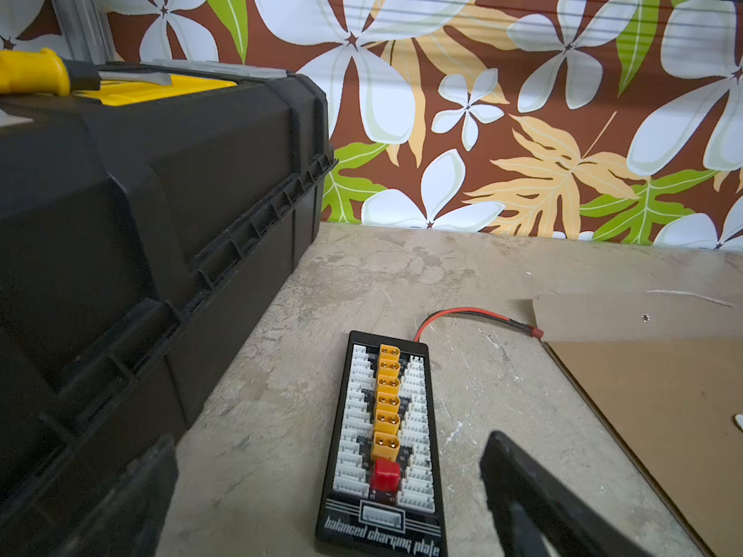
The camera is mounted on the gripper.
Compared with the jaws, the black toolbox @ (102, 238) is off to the left.
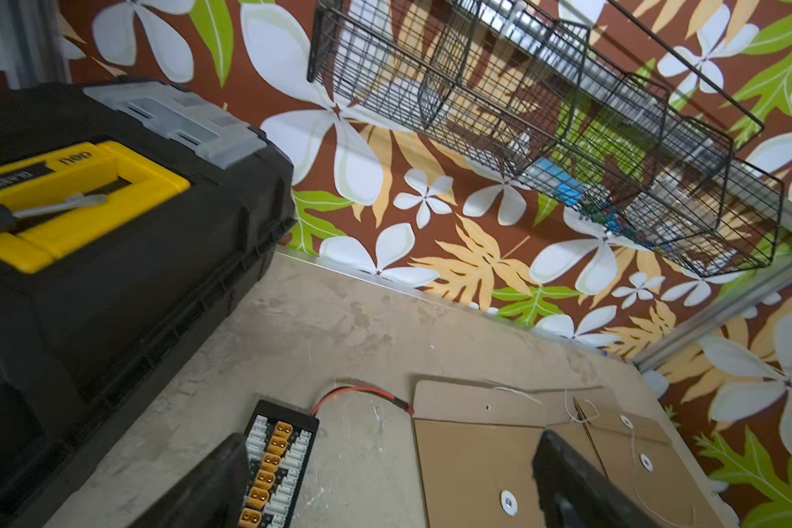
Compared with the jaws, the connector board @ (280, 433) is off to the left.
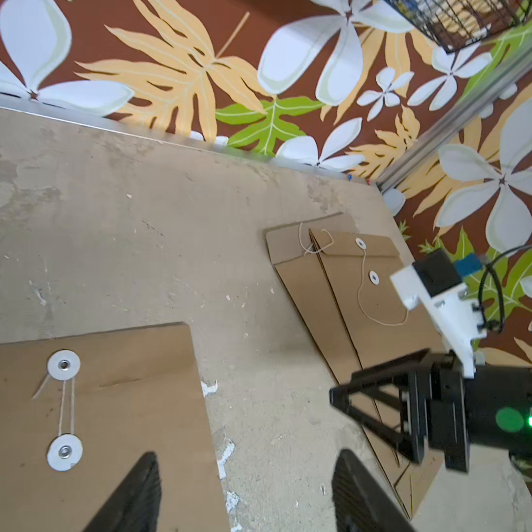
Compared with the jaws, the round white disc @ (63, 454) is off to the left.
